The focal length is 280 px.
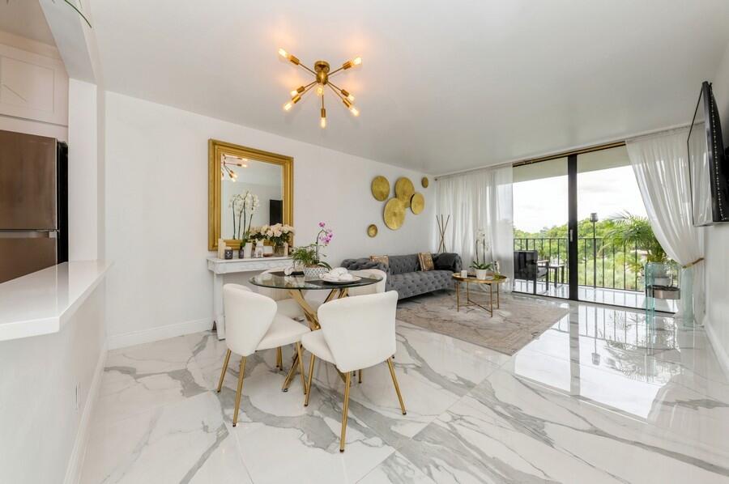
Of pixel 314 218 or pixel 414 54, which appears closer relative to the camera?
pixel 414 54

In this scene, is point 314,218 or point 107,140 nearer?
point 107,140

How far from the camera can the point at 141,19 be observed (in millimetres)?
1841

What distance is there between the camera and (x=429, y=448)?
1484 millimetres

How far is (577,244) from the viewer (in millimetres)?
4602

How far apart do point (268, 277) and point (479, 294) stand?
4202 millimetres

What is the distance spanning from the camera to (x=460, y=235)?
234 inches

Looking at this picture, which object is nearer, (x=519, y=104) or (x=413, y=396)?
(x=413, y=396)

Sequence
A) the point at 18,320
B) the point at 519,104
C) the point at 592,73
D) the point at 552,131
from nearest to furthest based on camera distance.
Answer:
the point at 18,320
the point at 592,73
the point at 519,104
the point at 552,131

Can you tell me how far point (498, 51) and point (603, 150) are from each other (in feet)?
11.0

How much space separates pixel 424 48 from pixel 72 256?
9.63 ft

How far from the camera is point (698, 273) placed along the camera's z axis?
132 inches

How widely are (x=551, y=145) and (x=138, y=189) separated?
5.43m

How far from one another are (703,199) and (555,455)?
3099mm

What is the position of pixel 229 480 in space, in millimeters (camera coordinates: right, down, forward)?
(-615, 1087, 1291)

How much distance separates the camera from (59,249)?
6.36 feet

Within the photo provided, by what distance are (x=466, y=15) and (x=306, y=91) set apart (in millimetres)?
1374

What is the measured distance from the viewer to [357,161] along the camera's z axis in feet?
16.1

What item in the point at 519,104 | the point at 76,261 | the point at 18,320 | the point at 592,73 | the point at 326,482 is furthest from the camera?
the point at 519,104

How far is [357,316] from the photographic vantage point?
5.14 ft

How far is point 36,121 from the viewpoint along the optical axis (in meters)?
2.13

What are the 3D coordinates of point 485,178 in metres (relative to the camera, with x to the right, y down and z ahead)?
(2.37, -1.25, 5.55)

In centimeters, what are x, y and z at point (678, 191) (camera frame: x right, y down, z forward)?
(395, -64, 357)
